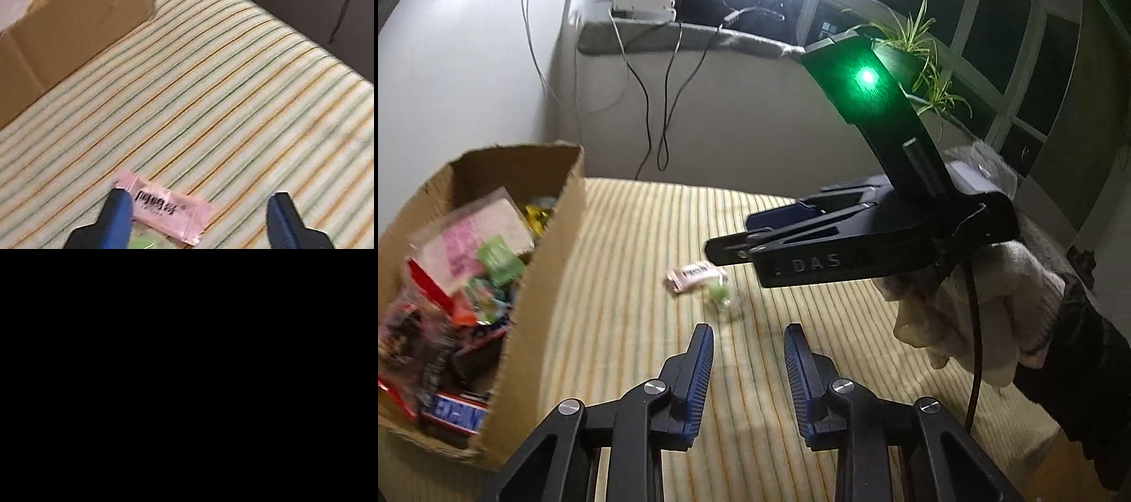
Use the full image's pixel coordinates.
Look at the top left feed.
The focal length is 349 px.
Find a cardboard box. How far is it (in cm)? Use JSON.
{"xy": [13, 72], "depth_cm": 17.5}
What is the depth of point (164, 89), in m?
0.200
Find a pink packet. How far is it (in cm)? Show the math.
Position in the image: (174, 207)
Edge pixels: (148, 228), (169, 188)
Span in pixels = sqrt((169 - 148)**2 + (228 - 188)**2) = 45 px
True span ~ 2.1 cm
Depth = focal length * true span / span in pixels = 349 * 2.1 / 45 = 16.3 cm
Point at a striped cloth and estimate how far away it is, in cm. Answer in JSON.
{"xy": [363, 150], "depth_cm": 16.8}
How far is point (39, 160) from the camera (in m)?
0.180
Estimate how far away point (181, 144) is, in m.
0.180
